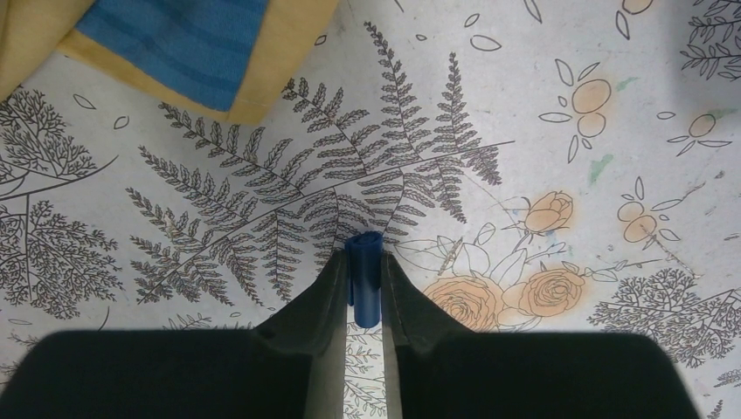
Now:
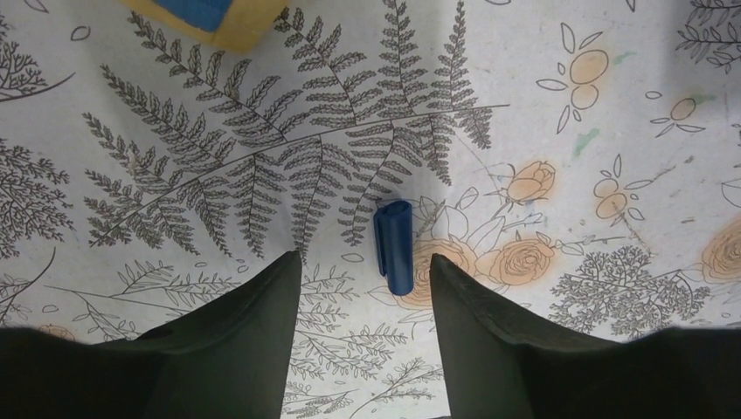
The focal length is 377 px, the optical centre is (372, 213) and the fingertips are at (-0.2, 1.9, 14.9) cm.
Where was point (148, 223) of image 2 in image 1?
[186, 279]
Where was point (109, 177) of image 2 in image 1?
[151, 241]
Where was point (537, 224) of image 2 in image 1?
[562, 254]
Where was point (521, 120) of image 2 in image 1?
[529, 154]
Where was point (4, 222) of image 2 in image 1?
[67, 287]
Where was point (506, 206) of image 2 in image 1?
[526, 238]
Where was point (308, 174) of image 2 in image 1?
[326, 224]
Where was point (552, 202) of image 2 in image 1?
[574, 230]
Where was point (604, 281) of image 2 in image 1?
[646, 307]
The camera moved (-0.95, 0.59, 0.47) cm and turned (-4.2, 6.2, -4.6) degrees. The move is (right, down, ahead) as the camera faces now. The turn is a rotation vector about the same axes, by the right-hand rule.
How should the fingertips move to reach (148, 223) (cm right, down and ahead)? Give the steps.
Match in image 1: (186, 279)
Lens distortion: small
With the camera's turn undone = (186, 279) rotated by (4.2, -6.2, 4.6) degrees = (130, 237)
Shift in x = 130 - 148 = -18 px
Pixels from centre = 130 - 372 = -242 px
Depth = (focal length * move right - pixels from centre * move ahead) / shift = (377 * (-0.95) - (-242) * 0.47) / (-18) = (-358.15 - (-113.74)) / (-18) = -244.41 / (-18) = 13.6 cm
Right of the camera = (x - centre x) * depth / focal length = (148 - 372) * 13.6 / 377 = -8.1 cm
Down from the camera = (y - centre y) * depth / focal length = (223 - 213) * 13.6 / 377 = 0.4 cm
From the fingertips = (right, down, depth) - fingertips = (-8.1, 0.4, 13.6) - (-0.2, 1.9, 14.9) = (-7.9, -1.5, -1.3) cm
Would closing now pinch that exact spot? no
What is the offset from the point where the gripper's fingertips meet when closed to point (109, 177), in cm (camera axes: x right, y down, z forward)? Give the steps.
Match in image 1: (151, 241)
Lens distortion: small
With the camera's turn undone = (151, 241) rotated by (4.2, -6.2, 4.6) degrees = (92, 194)
Shift in x = 92 - 109 = -17 px
Pixels from centre = 92 - 372 = -280 px
Depth = (focal length * move right - pixels from centre * move ahead) / shift = (377 * (-0.95) - (-280) * 0.47) / (-17) = (-358.15 - (-131.6)) / (-17) = -226.55 / (-17) = 13.3 cm
Right of the camera = (x - centre x) * depth / focal length = (109 - 372) * 13.3 / 377 = -9.3 cm
Down from the camera = (y - centre y) * depth / focal length = (177 - 213) * 13.3 / 377 = -1.3 cm
From the fingertips = (right, down, depth) - fingertips = (-9.3, -1.3, 13.3) - (-0.2, 1.9, 14.9) = (-9.1, -3.2, -1.6) cm
Would closing now pinch that exact spot? no
